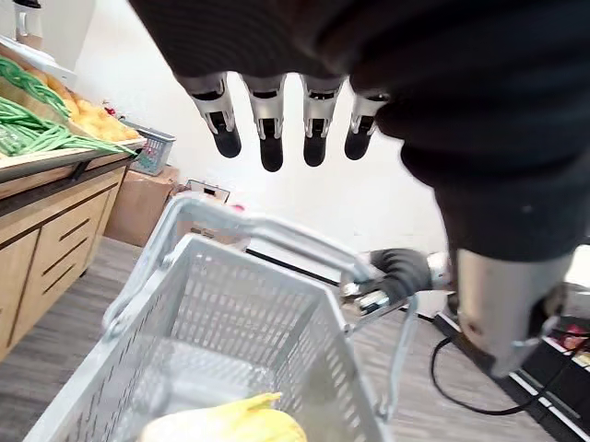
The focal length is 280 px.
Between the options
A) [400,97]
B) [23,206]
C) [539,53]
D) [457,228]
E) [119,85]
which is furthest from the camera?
[119,85]

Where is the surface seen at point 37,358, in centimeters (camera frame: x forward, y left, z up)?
(85.2, 82.0, -39.9)

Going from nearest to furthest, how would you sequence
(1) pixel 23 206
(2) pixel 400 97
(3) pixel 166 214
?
(2) pixel 400 97 < (3) pixel 166 214 < (1) pixel 23 206

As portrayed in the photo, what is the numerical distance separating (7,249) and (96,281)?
772 mm

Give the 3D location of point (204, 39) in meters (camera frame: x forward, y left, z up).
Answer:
(0.070, 0.025, 0.048)

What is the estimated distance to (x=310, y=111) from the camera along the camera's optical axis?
159 millimetres

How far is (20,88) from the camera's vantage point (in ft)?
2.592

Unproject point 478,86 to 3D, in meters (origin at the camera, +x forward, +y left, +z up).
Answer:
(0.070, -0.044, 0.036)

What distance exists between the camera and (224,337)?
516mm

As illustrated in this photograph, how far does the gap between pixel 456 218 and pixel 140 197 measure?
5.803 ft

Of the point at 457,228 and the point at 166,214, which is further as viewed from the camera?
the point at 166,214

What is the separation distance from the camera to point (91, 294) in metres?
1.203

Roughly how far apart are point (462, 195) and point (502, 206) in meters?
0.014

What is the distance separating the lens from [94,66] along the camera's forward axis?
1.696 meters

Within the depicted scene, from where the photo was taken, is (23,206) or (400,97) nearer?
(400,97)

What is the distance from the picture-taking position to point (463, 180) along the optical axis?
10.0 cm

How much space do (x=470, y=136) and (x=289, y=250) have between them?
23.7 cm

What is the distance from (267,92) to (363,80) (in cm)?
6.5

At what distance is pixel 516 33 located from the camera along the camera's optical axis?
58mm

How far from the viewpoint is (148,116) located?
1.842 metres

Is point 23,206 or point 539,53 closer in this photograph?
point 539,53

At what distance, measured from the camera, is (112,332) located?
0.223m

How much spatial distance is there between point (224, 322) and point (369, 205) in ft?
6.484
